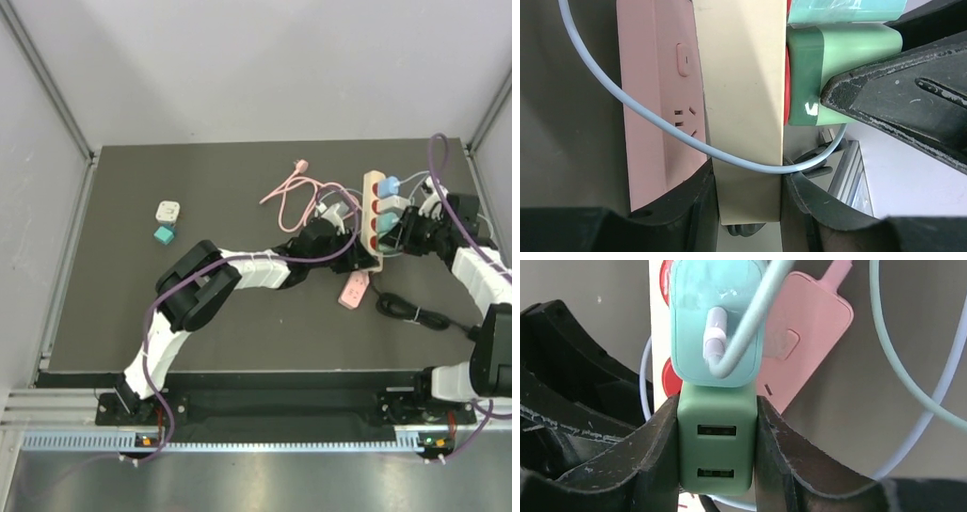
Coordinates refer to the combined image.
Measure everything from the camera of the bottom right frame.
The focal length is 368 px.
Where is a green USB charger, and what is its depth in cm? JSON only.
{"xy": [716, 440], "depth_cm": 12.2}
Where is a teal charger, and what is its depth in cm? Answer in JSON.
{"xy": [693, 286], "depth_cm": 10.8}
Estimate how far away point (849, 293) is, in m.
0.220
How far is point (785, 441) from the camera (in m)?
0.096
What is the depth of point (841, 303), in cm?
19.8
